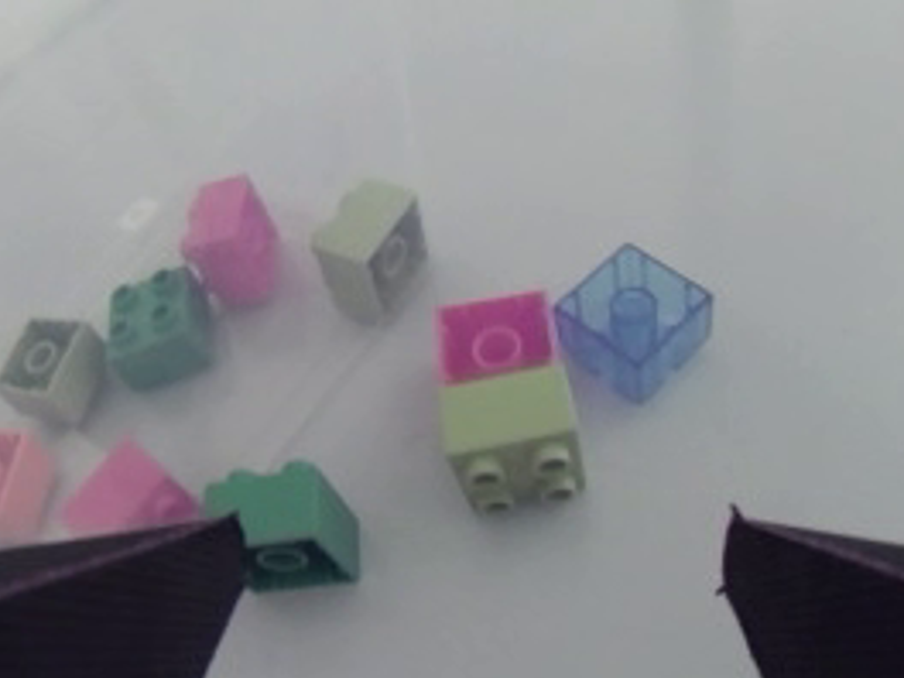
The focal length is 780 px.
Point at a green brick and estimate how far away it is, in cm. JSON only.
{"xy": [508, 440], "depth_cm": 17.8}
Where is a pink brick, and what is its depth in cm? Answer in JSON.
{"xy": [128, 498], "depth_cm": 17.0}
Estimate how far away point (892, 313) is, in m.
0.212
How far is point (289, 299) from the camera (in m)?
0.200
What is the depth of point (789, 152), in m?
0.260
